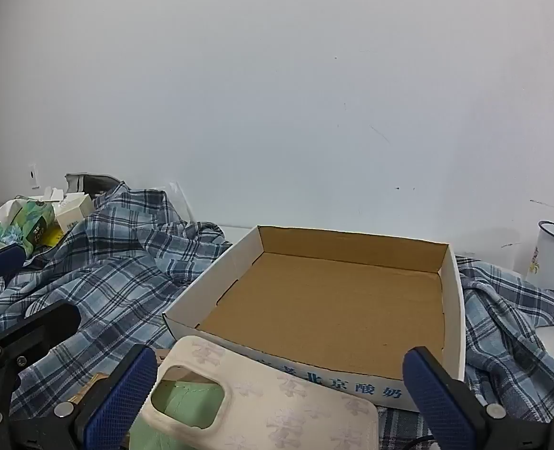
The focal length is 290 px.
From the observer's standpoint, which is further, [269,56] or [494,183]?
[269,56]

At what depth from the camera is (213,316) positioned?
0.927ft

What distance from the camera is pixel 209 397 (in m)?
0.145

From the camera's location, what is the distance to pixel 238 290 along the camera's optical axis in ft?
1.046

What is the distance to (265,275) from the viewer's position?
340 millimetres

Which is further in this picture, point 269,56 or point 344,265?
point 269,56

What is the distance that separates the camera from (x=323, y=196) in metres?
0.480

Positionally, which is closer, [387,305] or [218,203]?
[387,305]

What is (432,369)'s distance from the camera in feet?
0.255

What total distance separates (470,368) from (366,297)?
129mm

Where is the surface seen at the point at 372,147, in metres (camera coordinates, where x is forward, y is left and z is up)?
(0.424, -0.145, 0.123)

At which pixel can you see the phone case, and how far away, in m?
(279, 426), 0.135 m

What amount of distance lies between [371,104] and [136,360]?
17.17 inches

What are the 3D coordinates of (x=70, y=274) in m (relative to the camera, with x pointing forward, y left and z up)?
(0.349, 0.306, -0.063)

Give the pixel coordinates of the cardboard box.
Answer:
(329,307)

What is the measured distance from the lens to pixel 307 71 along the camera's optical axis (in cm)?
41.6

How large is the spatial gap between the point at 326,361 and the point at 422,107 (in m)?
0.375

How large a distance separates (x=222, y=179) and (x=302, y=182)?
0.503 feet

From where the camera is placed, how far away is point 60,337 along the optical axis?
10.5 centimetres
